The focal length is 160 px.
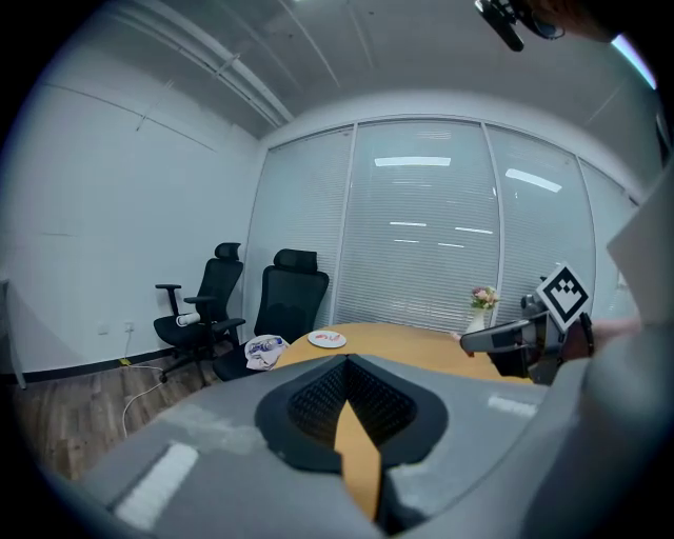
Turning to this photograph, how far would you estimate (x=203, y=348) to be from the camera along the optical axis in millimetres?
1077

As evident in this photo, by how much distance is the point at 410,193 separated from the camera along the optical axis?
95.4 centimetres

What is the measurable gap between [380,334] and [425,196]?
901 mm

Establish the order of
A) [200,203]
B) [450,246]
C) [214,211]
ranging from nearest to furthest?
[450,246] → [200,203] → [214,211]

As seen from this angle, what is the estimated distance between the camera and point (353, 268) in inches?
43.33

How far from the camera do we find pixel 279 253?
44.85 inches

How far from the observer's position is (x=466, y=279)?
82.4 centimetres

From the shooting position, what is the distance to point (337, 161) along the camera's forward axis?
1.158 metres

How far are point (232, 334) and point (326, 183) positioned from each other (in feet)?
4.204

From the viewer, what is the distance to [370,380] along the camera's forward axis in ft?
0.252

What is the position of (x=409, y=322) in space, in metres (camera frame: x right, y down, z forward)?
(0.441, 0.332, 0.952)

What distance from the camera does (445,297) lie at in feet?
2.855

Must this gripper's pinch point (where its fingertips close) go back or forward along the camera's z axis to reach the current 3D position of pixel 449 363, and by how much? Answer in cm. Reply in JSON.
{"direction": "forward", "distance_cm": 35.7}

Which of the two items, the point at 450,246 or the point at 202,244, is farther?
the point at 202,244

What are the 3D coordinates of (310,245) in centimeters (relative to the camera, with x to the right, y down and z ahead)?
(-23.9, -20.0, 122.3)

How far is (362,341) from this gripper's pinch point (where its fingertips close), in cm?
58.3

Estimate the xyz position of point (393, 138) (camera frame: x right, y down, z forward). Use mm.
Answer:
(407, -1031, 984)

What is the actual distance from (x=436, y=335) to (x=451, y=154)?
3.964 ft

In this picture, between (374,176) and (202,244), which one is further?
(202,244)

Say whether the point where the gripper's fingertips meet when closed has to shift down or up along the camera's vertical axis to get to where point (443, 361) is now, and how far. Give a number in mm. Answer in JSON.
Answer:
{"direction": "down", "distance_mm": 284}

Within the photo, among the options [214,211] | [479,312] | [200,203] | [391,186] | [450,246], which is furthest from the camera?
[214,211]

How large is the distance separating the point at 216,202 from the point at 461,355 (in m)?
2.166

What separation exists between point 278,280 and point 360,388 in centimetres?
113.6

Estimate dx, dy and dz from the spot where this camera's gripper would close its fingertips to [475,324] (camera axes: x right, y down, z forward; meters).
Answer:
(0.632, 0.201, 0.491)

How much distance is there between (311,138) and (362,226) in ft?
3.607

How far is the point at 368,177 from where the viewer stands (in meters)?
1.063

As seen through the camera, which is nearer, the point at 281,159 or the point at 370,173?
the point at 370,173
